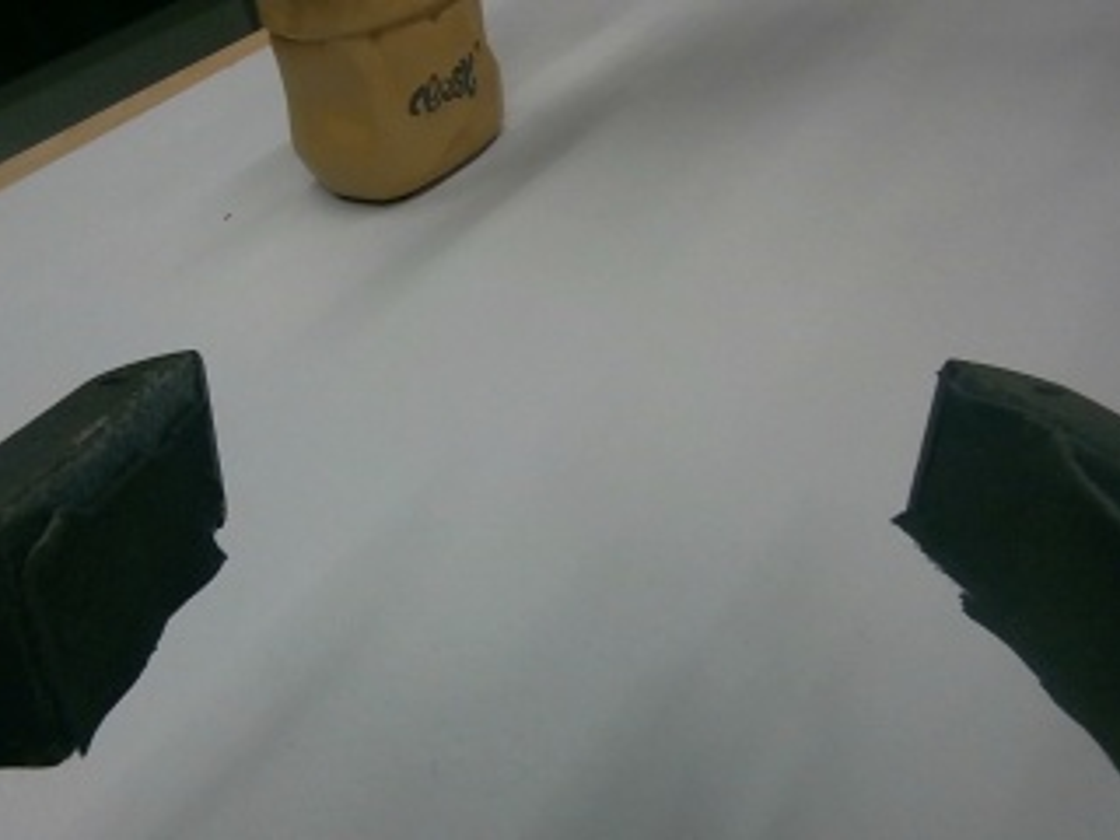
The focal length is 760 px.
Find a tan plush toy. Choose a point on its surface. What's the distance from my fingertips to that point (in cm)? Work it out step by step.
Where the fingertips would meet: pixel (580, 463), depth: about 11.2 cm
Tan plush toy: pixel (390, 71), depth: about 25.3 cm
Forward = object depth - fingertip depth = 25.3 - 11.2 = 14.1 cm
Right of the fingertips: about -5.0 cm
Down from the fingertips: about -12.3 cm
Total distance = sqrt(forward^2 + right^2 + down^2) = sqrt(14.1^2 + (-5.0)^2 + (-12.3)^2) = 19.4 cm
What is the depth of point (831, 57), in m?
0.306
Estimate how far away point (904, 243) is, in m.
0.218
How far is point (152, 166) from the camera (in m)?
0.355
